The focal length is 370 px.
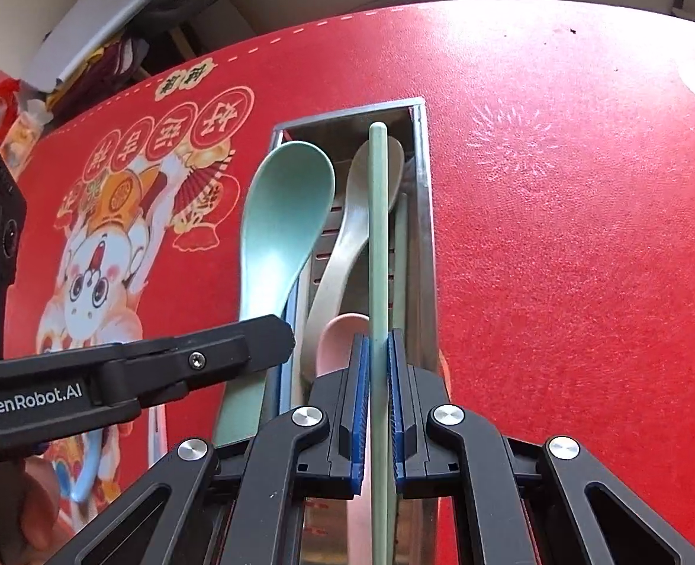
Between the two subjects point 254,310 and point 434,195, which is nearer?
point 254,310

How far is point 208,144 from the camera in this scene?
0.985 feet

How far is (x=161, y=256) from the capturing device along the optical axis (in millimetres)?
269

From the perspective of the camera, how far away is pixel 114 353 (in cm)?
7.3

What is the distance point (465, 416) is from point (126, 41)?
1.022m

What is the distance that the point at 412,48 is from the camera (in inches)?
10.48

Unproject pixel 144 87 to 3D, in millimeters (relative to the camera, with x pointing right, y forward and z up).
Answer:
(-300, 414, 271)

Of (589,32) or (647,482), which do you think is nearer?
(647,482)

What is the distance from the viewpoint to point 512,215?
0.628 feet

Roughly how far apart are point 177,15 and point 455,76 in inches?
33.47

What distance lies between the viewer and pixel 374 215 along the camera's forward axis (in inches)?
5.40

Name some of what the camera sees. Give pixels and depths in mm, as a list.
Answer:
- green chopstick (379,220): 136 mm

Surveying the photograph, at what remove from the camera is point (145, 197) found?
0.307 metres

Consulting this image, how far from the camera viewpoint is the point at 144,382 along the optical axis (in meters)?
0.079

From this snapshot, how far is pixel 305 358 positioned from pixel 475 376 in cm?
8.7

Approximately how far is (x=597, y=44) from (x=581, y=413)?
0.979 ft

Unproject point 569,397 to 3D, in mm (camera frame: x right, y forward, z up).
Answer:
(108, 150, -59)

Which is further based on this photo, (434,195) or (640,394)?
(434,195)
